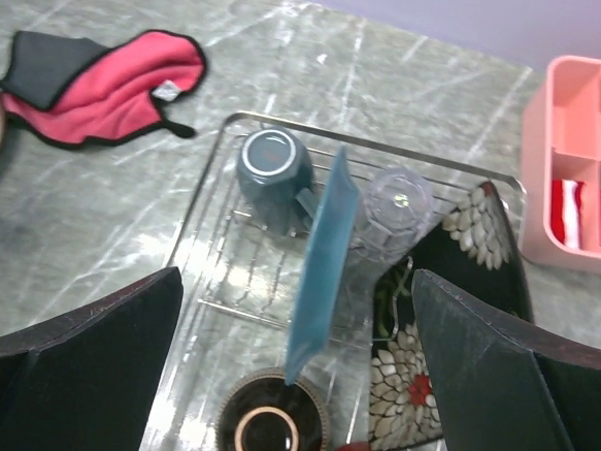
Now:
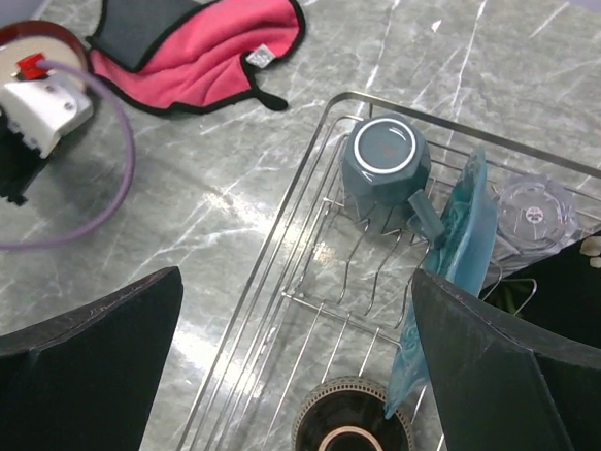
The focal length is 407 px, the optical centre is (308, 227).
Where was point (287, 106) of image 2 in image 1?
[194, 133]
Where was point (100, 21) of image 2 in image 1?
[9, 66]
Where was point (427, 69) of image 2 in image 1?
[317, 95]
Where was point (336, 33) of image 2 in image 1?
[236, 68]
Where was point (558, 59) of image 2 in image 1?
[422, 81]
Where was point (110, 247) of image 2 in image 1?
[26, 278]
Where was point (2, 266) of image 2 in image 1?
out of view
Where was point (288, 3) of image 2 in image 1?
[189, 44]
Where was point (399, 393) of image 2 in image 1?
[293, 357]
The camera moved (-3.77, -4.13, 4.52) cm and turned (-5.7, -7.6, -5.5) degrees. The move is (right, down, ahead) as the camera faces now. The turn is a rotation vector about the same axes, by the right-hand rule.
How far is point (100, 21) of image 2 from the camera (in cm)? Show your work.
In image 1: (9, 66)
Lens distortion: small
Without the rotation = (9, 66) rotated by (5.7, 7.6, 5.5) degrees = (91, 8)
Disparity in y = 8 - 21 = -13 px
Pixels from centre = 8 - 227 = -219 px
Depth = (focal length · move down - pixels from centre · move ahead) / disparity = (407 · (-4.13) - (-219) · 4.52) / (-13) = (-1680.91 - (-989.88)) / (-13) = -691.03 / (-13) = 53.2 cm
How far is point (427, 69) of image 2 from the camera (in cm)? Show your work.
In image 1: (317, 95)
Lens distortion: small
Without the rotation = (317, 95) rotated by (5.7, 7.6, 5.5) degrees = (388, 51)
Disparity in x = 388 - 427 = -39 px
Pixels from centre = 388 - 308 = 80 px
Depth = (focal length · move right - pixels from centre · move ahead) / disparity = (407 · (-3.77) - 80 · 4.52) / (-39) = (-1534.39 - 361.6) / (-39) = -1895.99 / (-39) = 48.6 cm
